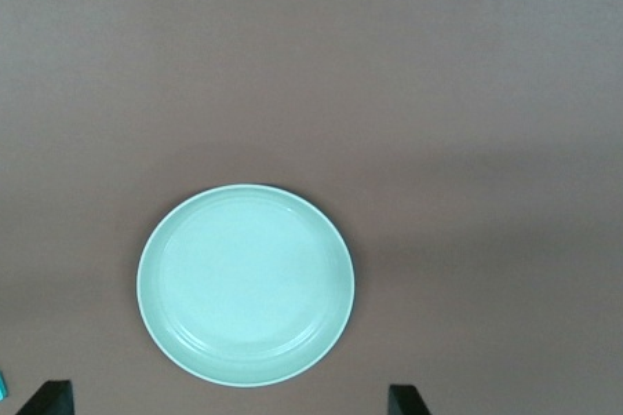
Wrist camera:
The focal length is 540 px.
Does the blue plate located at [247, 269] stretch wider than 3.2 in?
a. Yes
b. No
a.

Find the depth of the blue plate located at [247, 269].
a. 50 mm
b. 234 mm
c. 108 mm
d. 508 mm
d.

